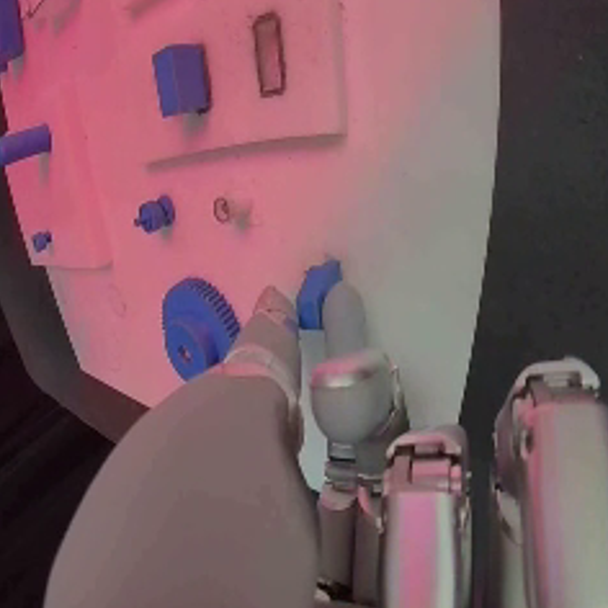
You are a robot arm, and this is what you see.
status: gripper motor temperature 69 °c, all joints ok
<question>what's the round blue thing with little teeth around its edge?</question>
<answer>a gear</answer>
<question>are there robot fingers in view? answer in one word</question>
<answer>yes</answer>
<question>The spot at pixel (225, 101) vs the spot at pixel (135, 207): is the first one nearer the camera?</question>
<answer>Yes.</answer>
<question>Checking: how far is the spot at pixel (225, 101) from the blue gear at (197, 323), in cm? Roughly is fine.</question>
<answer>9 centimetres.</answer>
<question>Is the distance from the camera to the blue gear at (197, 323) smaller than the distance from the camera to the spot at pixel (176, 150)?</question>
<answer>No.</answer>
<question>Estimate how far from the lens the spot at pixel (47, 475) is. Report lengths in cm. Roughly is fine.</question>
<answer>66 centimetres.</answer>
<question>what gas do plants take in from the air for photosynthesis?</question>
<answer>carbon dioxide</answer>
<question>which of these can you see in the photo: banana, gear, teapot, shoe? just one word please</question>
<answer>gear</answer>
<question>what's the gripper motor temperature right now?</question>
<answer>69 °c</answer>
